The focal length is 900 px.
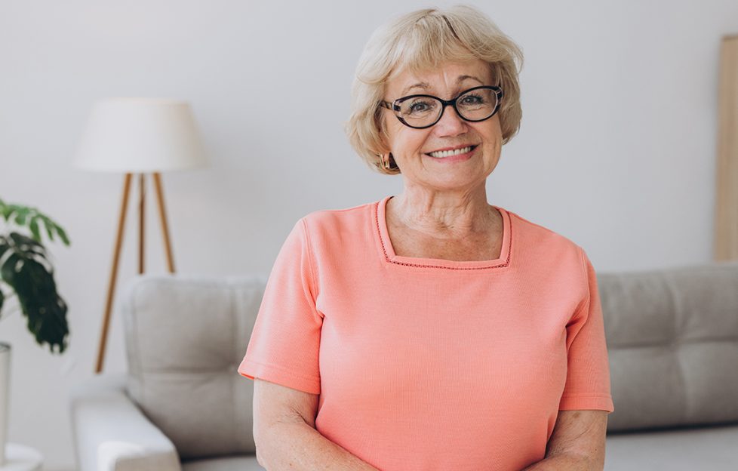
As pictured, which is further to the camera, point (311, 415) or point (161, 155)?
point (161, 155)

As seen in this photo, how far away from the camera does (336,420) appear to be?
4.52 ft

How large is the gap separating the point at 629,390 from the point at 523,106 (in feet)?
4.65

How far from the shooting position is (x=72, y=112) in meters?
3.21

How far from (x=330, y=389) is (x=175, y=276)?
1339mm

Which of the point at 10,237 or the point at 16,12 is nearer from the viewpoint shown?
the point at 10,237

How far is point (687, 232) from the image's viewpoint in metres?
3.97

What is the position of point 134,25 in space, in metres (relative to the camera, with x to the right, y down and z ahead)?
(-0.85, -0.76, 3.26)

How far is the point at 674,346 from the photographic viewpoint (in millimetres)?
2787

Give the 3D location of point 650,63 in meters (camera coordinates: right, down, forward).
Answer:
(1.19, -0.73, 3.81)

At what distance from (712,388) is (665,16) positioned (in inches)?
68.9

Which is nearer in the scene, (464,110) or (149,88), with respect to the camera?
(464,110)

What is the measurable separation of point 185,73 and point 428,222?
2063mm

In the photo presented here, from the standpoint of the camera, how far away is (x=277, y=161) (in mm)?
3463

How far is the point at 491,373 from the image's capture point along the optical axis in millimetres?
1330

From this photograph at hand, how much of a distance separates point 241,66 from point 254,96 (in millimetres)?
122

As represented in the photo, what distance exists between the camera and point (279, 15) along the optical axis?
3.39 meters

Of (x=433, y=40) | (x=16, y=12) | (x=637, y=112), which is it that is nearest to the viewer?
(x=433, y=40)

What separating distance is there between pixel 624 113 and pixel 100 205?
7.11 feet

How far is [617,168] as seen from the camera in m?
3.83

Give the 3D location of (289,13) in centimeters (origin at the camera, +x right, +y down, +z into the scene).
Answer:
(-30, -84, 340)

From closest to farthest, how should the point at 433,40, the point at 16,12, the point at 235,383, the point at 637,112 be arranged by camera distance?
the point at 433,40 → the point at 235,383 → the point at 16,12 → the point at 637,112

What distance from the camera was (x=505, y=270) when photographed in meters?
1.42
